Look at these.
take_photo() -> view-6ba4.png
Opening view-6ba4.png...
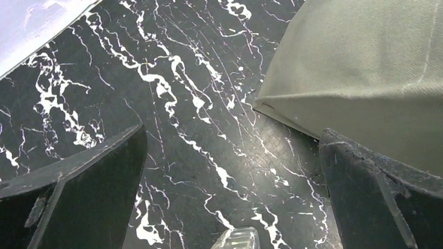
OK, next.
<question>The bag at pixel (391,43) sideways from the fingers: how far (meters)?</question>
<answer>Estimate: 0.095 m right.</answer>
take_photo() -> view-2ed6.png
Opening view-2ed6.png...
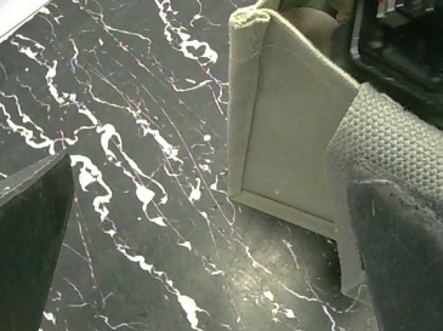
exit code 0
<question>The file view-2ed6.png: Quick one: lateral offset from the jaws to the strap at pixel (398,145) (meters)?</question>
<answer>For the strap at pixel (398,145): 0.059 m right.</answer>
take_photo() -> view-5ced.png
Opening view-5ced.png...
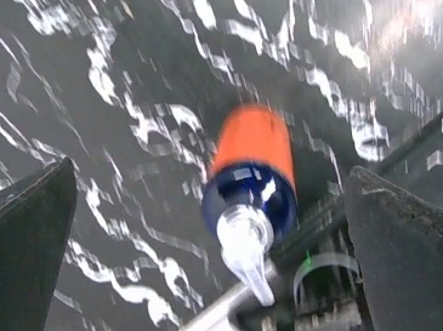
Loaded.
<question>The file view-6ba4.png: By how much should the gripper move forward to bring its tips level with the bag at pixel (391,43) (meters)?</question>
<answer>That'd be 0.057 m.</answer>
